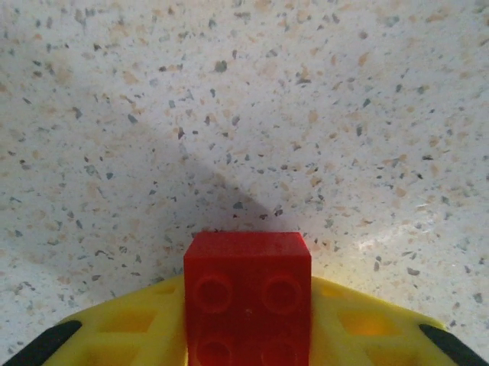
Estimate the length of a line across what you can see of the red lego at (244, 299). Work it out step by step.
True span ≈ 3.1 cm
Opposite edges: (186, 299), (310, 299)
Apparent span = 310 - 186 = 124 px
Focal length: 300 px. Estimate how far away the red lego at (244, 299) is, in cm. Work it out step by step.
Distance = focal length · true span / apparent span = 300 · 3.1 / 124 = 7.5 cm
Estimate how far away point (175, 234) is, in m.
0.094
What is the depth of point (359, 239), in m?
0.092
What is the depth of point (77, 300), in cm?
9.8
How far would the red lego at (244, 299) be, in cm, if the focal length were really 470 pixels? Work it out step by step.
Distance = focal length · true span / apparent span = 470 · 3.1 / 124 = 11.8 cm
